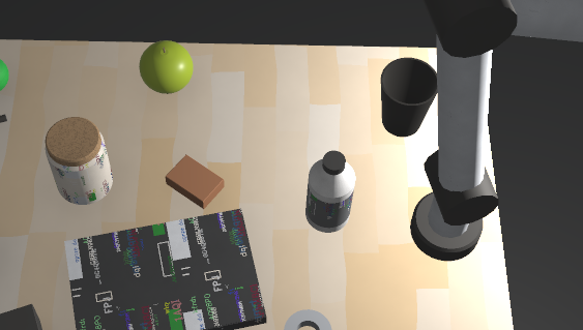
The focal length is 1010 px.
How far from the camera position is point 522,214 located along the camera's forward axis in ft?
8.14

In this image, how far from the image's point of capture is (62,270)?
4.528ft

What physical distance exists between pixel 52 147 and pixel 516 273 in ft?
4.55

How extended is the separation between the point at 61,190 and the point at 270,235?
0.30 m

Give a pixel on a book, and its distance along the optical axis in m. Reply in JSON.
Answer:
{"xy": [165, 281], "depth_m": 1.352}

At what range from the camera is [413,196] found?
1.46 m

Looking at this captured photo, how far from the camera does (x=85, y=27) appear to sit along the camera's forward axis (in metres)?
2.74

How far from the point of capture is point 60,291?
136.4 cm

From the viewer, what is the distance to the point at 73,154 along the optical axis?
1.34m

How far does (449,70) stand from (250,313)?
0.47 meters

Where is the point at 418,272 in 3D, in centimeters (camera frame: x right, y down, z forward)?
(17.7, 15.0, 139.4)

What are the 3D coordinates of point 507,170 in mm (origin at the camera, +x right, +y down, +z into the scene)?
(551, 13, 2546)

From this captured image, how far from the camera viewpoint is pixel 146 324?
4.332 ft

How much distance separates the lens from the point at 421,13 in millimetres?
2801

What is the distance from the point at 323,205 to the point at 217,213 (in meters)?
0.15
